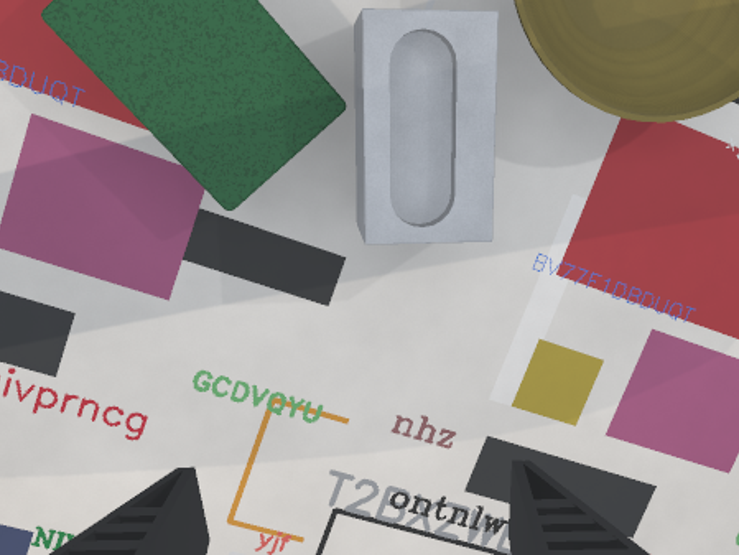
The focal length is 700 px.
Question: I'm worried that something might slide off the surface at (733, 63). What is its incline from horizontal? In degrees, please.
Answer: around 54 deg

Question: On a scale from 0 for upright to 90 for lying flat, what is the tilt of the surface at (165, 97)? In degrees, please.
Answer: around 90 deg

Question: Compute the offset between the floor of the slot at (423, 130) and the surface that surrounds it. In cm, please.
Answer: around 0.9 cm

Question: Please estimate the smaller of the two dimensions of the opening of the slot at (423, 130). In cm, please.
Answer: around 2.7 cm

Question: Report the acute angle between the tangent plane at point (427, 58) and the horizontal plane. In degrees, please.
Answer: around 0 deg

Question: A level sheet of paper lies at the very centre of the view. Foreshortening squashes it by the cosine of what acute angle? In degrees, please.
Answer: around 14 deg

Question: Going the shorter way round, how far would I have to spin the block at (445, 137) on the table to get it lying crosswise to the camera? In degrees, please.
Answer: around 89 deg

